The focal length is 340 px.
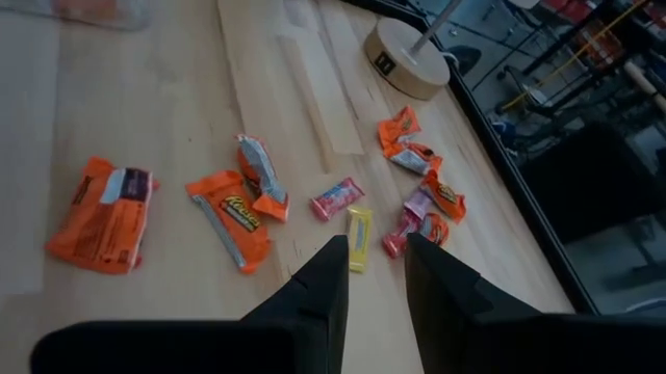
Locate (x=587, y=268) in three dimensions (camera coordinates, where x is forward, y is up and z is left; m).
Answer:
(2.197, -0.526, -1.651)

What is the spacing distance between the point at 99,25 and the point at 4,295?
0.233m

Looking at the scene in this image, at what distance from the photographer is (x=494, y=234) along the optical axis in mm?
426

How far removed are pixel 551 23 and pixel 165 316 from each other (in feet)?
13.226

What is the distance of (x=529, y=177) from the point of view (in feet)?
7.565

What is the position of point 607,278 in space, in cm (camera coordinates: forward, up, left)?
(224.7, -60.8, -182.2)

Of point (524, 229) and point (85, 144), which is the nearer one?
point (85, 144)

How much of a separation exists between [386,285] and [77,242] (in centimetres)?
23.0

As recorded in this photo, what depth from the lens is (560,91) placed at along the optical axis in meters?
2.875

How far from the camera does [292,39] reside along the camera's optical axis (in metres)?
0.424

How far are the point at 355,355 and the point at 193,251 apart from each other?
0.468ft

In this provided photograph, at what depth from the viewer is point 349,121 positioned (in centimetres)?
39.7

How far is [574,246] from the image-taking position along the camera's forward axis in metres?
2.259

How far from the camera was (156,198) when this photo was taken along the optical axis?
0.241 meters

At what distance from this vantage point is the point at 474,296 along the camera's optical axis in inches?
2.53

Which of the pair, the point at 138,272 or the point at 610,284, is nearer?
the point at 138,272

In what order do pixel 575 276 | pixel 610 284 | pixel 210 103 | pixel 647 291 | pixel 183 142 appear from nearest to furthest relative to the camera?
pixel 183 142
pixel 210 103
pixel 575 276
pixel 610 284
pixel 647 291

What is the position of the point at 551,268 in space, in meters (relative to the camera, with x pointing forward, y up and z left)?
(0.451, -0.108, -0.289)

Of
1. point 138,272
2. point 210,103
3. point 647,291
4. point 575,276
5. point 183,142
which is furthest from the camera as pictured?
point 647,291

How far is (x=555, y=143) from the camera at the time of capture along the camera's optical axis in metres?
2.245

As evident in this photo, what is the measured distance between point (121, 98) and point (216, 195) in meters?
0.114

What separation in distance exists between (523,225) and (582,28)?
127.23 inches
